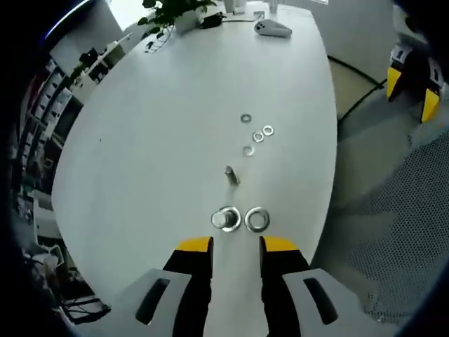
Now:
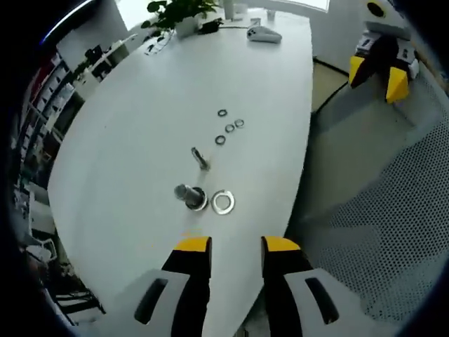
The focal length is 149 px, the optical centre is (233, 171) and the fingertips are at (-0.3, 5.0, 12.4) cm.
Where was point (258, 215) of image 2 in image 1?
[293, 229]
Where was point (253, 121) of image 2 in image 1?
[282, 127]
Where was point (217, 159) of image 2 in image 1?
[246, 173]
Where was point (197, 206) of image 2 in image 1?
[231, 226]
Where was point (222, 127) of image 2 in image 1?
[248, 135]
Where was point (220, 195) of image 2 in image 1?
[254, 212]
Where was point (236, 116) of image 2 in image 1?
[263, 123]
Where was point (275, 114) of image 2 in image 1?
[302, 119]
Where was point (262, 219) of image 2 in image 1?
[297, 232]
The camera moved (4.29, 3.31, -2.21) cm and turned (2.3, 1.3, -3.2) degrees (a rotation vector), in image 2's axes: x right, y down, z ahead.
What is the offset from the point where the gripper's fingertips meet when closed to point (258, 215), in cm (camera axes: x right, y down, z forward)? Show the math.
Same point in image 1: (293, 229)
Lens distortion: too large to triangulate
Depth ≈ 21.5 cm
Right of the camera ≈ 3.8 cm
Down from the camera ≈ 6.6 cm
Offset = (right, down, depth) − fingertips = (3.8, 6.6, 21.5) − (-0.3, 5.0, 12.4) = (4.1, 1.6, 9.1) cm
Would closing now pinch that exact spot? no
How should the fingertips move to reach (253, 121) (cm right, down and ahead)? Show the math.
Same point in image 1: (282, 127)
Lens distortion: small
With the camera's turn undone = (282, 127) rotated by (-2.3, -1.3, 3.2) degrees = (280, 136)
Disparity in x = 280 − 253 = 27 px
Pixels from centre = 280 − 233 = 47 px
Depth = (focal length × move right − pixels from centre × move ahead) ÷ disparity = (149 × 4.29 − 47 × (-2.21)) ÷ 27 = (639.21 − (-103.87)) ÷ 27 = 743.08 ÷ 27 = 27.5 cm
Right of the camera ≈ 3.9 cm
Down from the camera ≈ -9.7 cm
Offset = (right, down, depth) − fingertips = (3.9, -9.7, 27.5) − (-0.3, 5.0, 12.4) = (4.2, -14.7, 15.1) cm
Would closing now pinch that exact spot? no
